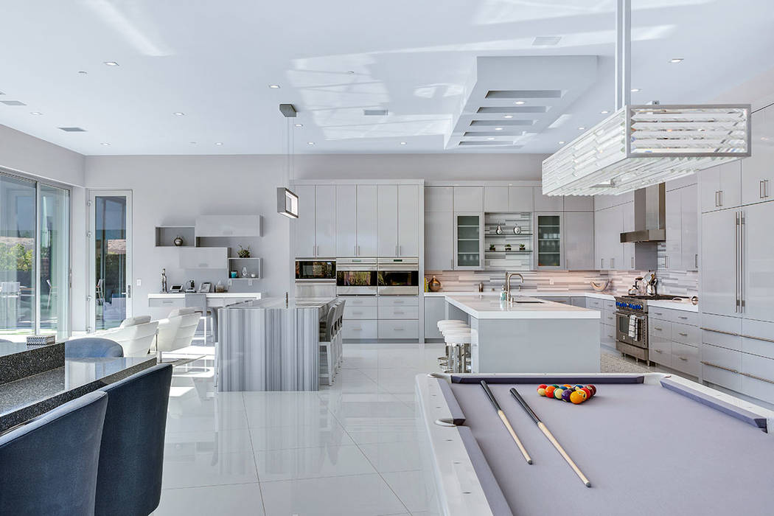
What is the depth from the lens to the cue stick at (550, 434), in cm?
179.5
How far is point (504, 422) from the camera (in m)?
1.954
